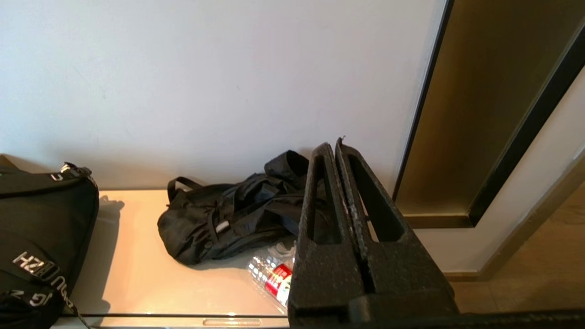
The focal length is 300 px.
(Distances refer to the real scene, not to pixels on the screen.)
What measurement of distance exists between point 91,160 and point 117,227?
197mm

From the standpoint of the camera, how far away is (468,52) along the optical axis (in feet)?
1.791

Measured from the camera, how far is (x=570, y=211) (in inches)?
64.50

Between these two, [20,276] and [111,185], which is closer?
[20,276]

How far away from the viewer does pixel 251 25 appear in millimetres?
516

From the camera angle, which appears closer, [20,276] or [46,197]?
[20,276]

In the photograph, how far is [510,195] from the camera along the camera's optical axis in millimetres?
907

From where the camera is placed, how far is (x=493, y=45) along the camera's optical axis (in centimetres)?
54.0

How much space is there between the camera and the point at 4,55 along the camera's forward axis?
57.3cm

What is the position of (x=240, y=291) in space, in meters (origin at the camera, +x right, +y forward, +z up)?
(-0.119, 0.647, -0.272)

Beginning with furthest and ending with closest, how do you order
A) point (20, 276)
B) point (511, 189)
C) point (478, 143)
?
point (511, 189)
point (478, 143)
point (20, 276)

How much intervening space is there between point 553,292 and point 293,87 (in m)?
1.663

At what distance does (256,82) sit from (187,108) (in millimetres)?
176

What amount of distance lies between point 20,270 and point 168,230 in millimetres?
253

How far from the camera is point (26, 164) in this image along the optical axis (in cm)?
81.1

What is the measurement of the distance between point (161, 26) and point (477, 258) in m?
1.429

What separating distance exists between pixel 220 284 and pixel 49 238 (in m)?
0.350

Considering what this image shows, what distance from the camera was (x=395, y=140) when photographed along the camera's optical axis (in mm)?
707

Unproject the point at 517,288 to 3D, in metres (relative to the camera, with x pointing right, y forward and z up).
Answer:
(1.086, 1.419, -0.587)

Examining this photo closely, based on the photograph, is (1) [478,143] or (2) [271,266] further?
(1) [478,143]

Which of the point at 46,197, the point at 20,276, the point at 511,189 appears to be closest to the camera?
the point at 20,276

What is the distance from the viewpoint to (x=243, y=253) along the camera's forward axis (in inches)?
26.92

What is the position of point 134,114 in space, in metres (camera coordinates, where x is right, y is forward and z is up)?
(-0.368, 0.671, 0.123)
